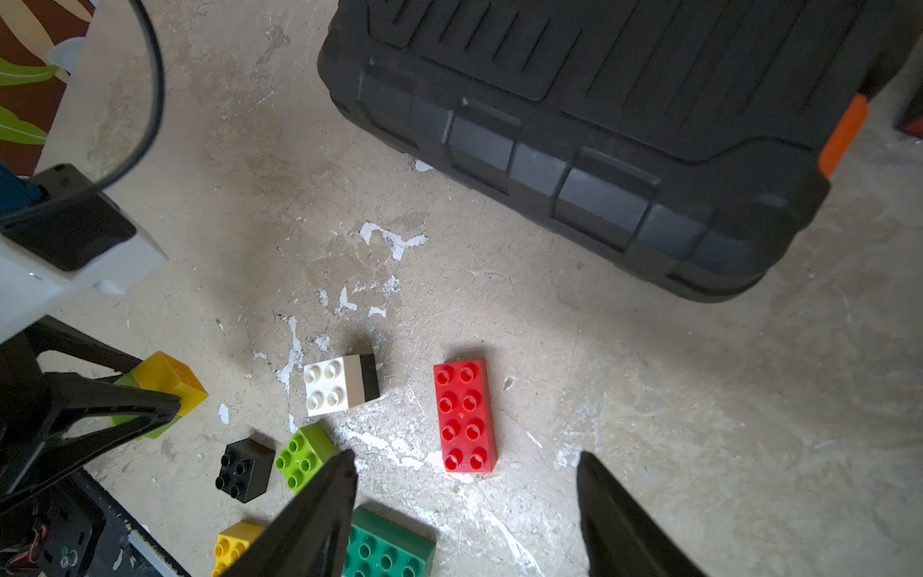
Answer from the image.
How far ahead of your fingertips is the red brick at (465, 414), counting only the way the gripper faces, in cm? 8.9 cm.
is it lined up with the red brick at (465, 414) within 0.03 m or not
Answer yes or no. No.
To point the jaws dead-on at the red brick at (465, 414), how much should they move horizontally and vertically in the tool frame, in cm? Right 0.2 cm, then down 7.2 cm.
